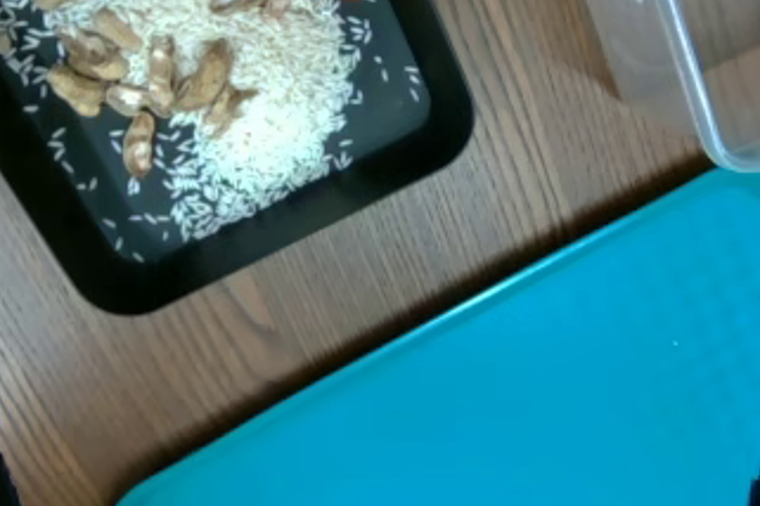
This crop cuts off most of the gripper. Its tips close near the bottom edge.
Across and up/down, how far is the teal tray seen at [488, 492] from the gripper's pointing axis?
59 millimeters right / 254 millimeters down
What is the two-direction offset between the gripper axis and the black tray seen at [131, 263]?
118 millimeters left / 103 millimeters down
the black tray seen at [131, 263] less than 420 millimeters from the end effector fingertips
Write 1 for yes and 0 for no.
1
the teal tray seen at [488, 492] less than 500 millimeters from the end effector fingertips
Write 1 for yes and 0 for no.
1
